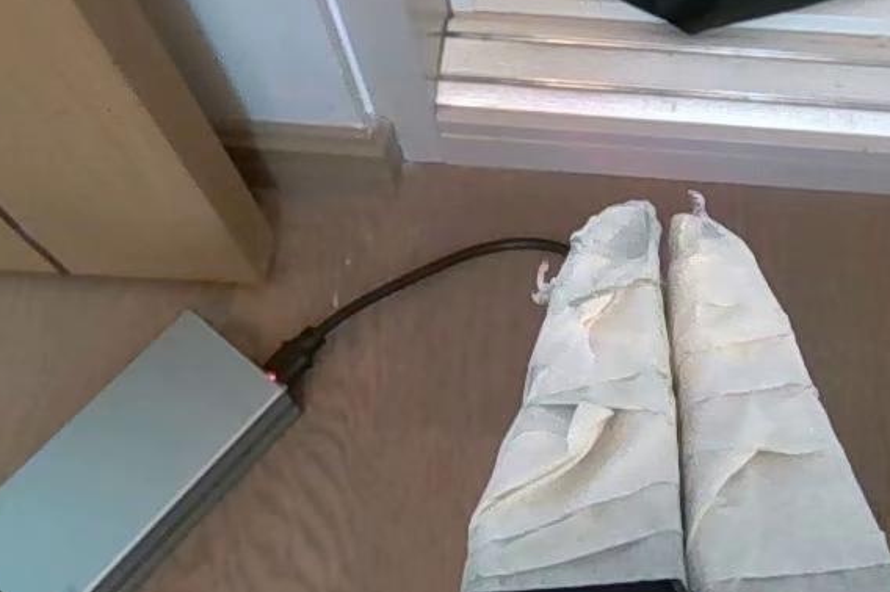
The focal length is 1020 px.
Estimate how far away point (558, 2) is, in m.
0.82
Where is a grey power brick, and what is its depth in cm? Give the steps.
Location: (126, 476)
Edges: (69, 420), (184, 534)
Size in pixels = sqrt((184 - 69)^2 + (534 - 420)^2) = 162 px
Physical size: about 11.2 cm
Depth = focal length * physical size / size in pixels = 1020 * 11.2 / 162 = 70.5 cm
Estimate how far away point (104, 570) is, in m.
0.66
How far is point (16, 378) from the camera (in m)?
0.78
